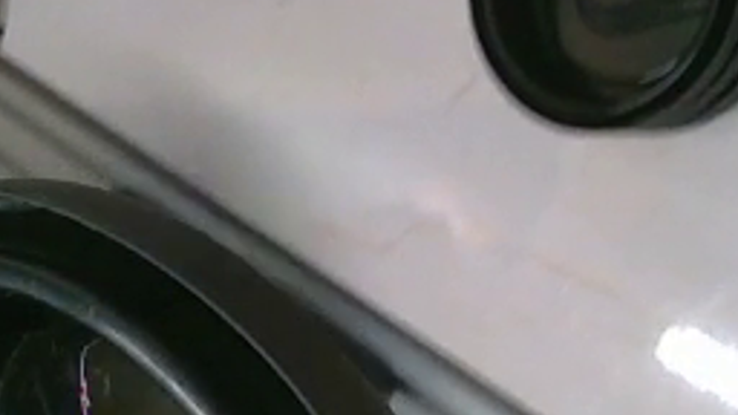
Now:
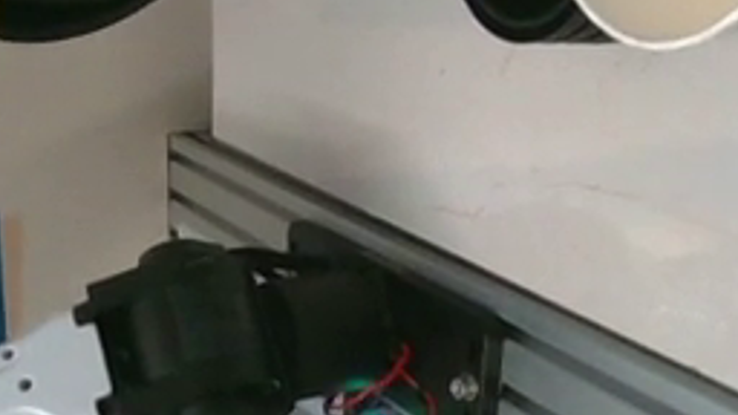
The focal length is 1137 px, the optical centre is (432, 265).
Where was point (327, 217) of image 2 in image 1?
[158, 193]
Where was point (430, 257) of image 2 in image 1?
[306, 278]
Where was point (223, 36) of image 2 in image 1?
out of view
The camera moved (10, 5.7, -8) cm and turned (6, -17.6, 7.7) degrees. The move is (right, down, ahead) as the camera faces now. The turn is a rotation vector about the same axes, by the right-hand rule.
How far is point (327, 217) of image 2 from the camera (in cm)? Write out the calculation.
Match in image 1: (158, 193)
Lens distortion: small
Without the rotation = (158, 193) rotated by (-6, 17.6, -7.7) degrees = (513, 326)
Parallax in x = 513 - 327 = 186 px
Pixels from centre = 513 - 432 = 81 px
Depth = (focal length · move right - pixels from centre · move ahead) / parallax = (1137 · 10 - 81 · (-8)) / 186 = (11370 - (-648)) / 186 = 12018 / 186 = 64.6 cm
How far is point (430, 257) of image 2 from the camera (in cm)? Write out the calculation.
Match in image 1: (306, 278)
Lens distortion: small
Without the rotation = (306, 278) rotated by (-6, 17.6, -7.7) degrees = (670, 392)
Parallax in x = 670 - 430 = 240 px
Pixels from centre = 670 - 432 = 238 px
Depth = (focal length · move right - pixels from centre · move ahead) / parallax = (1137 · 10 - 238 · (-8)) / 240 = (11370 - (-1904)) / 240 = 13274 / 240 = 55.3 cm
